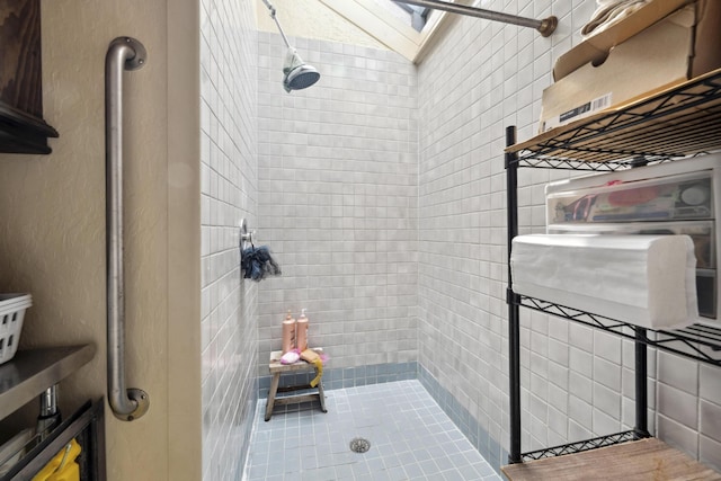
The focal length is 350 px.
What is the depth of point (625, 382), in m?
1.042
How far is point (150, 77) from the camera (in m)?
0.840
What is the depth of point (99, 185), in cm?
82.4
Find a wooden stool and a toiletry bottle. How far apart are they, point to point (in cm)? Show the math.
Wooden stool: at (288, 368), depth ≈ 193.0 cm
Toiletry bottle: at (288, 332), depth ≈ 202.7 cm
Difference in the image plane ≈ 17.3 cm
Depth difference = 202.7 - 193.0 = 9.7 cm
Total distance = √(difference in the image plane² + depth difference²) = √(17.3² + 9.7²) = 19.8 cm
